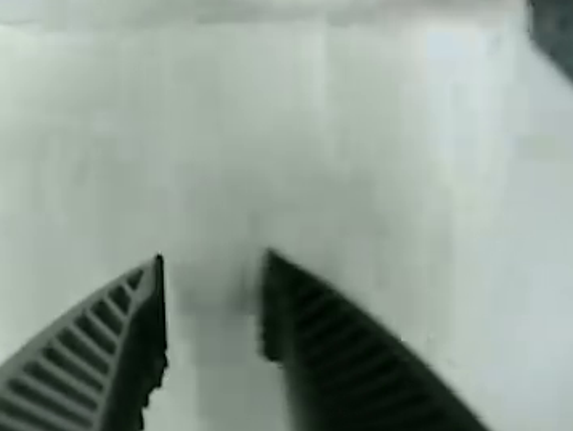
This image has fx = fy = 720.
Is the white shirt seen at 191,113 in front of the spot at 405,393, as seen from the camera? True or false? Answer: false
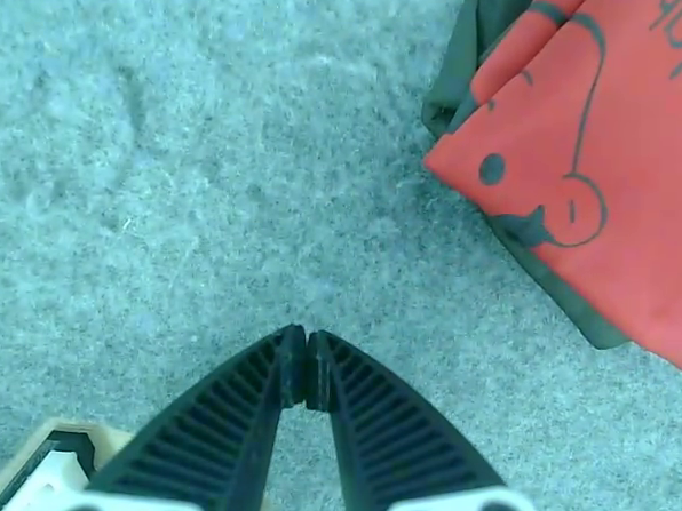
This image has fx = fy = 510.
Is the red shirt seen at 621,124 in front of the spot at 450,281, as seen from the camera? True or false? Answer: true
